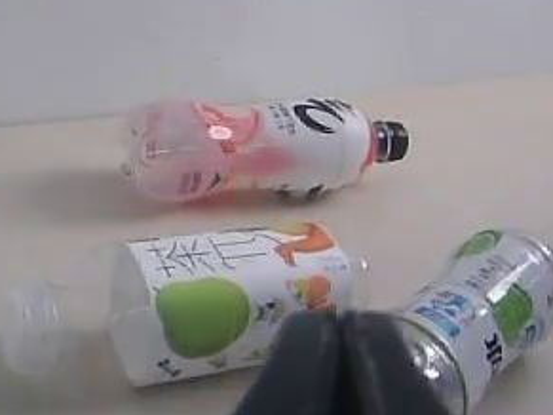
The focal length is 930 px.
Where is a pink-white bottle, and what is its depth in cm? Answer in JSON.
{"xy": [192, 149], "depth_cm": 60.1}
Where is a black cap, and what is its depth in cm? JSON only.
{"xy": [390, 134], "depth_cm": 68.4}
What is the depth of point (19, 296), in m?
0.445
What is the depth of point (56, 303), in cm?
44.4
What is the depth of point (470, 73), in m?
0.965
